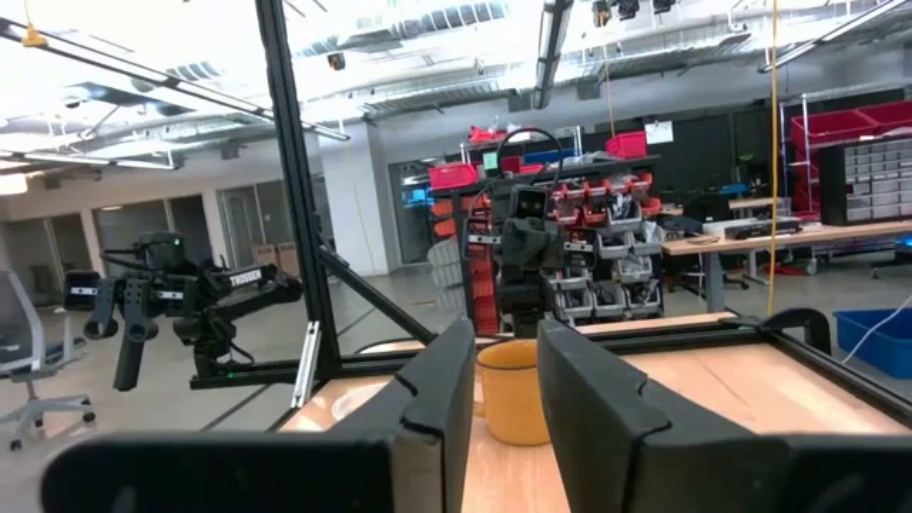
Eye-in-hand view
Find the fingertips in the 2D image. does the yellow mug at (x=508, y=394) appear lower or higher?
The yellow mug at (x=508, y=394) is lower in the 2D image.
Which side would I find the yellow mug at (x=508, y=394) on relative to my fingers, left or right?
Looks like right.
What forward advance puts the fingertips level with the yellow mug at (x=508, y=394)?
32.5 cm.
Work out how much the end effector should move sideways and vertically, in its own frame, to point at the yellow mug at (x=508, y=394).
You'd move 4.3 cm right and 25.9 cm down.
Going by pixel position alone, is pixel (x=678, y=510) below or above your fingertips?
Pixel (x=678, y=510) appears below the fingertips in the image.
